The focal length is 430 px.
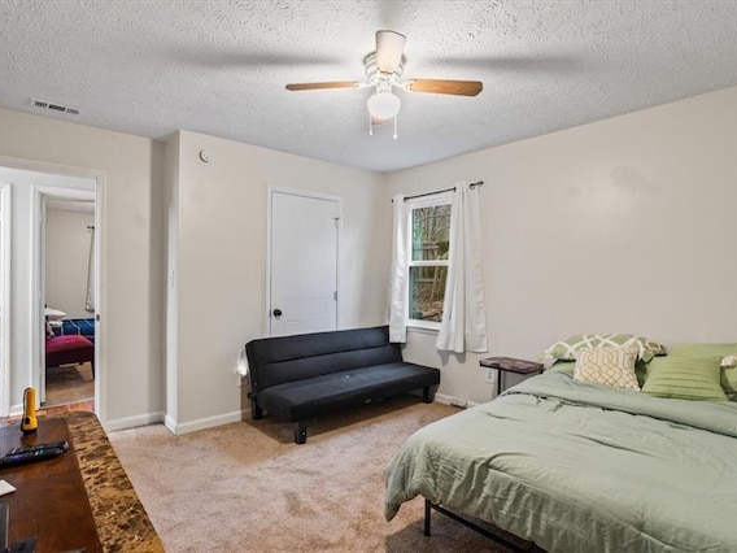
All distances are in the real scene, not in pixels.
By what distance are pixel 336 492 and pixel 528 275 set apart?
235 cm

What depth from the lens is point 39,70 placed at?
244 centimetres

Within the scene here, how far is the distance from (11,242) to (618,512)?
482 centimetres

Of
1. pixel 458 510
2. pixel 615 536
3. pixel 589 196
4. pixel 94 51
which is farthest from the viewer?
pixel 589 196

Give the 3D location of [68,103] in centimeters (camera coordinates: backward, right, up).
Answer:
(-290, -206, 119)

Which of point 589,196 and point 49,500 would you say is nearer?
point 49,500

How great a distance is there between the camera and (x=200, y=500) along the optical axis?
8.04ft

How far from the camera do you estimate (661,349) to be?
2.89 metres

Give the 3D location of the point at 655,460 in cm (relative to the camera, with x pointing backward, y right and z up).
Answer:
(-174, 115, -74)

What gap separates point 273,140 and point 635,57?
106 inches

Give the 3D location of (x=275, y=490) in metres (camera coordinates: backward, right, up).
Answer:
(-2.58, -0.56, -1.29)

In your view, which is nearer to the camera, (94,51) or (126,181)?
(94,51)

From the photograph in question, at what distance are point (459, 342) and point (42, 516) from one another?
11.4ft

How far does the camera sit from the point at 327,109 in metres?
3.03

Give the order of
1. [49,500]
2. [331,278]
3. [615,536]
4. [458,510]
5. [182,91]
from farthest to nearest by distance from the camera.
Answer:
[331,278]
[182,91]
[458,510]
[615,536]
[49,500]

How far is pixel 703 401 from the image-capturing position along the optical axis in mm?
2313

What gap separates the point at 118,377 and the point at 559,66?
3913mm

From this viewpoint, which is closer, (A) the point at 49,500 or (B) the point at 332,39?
(A) the point at 49,500

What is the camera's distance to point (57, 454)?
137 centimetres

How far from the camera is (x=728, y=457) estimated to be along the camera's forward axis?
1.75 meters

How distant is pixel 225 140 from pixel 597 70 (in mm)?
2855

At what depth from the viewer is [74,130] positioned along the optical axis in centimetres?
331

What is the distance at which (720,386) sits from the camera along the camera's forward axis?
2408 millimetres
